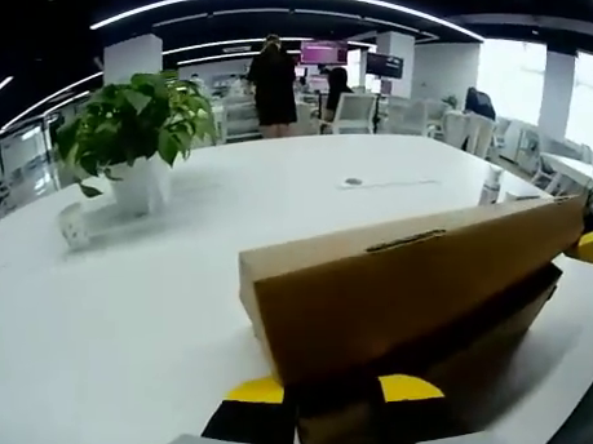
the potted plant seen at column 132, row 128 to point column 380, row 83 straight line = 4.0 metres
the potted plant seen at column 132, row 128 vs point column 328, row 48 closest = the potted plant seen at column 132, row 128
depth order point column 104, row 192 vs point column 346, row 440 - farther = point column 104, row 192
point column 380, row 83 distance to camera = 3.6 metres
